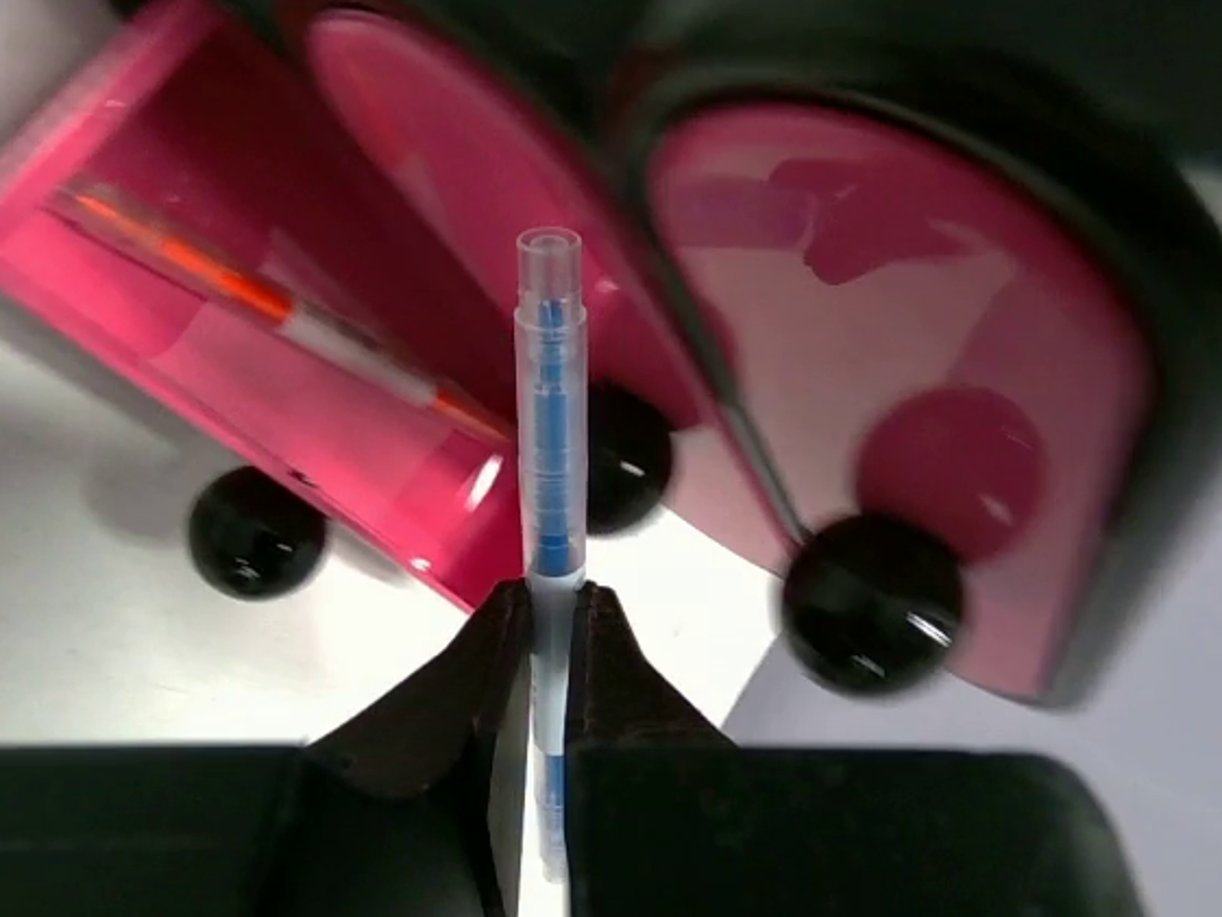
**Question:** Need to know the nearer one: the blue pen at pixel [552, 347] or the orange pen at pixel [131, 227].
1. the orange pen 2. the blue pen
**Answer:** 2

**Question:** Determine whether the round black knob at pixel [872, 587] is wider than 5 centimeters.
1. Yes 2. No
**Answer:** 2

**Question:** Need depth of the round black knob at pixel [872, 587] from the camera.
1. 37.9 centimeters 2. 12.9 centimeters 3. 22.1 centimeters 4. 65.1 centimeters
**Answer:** 2

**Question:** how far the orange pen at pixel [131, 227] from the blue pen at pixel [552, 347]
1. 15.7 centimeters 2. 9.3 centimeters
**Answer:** 2

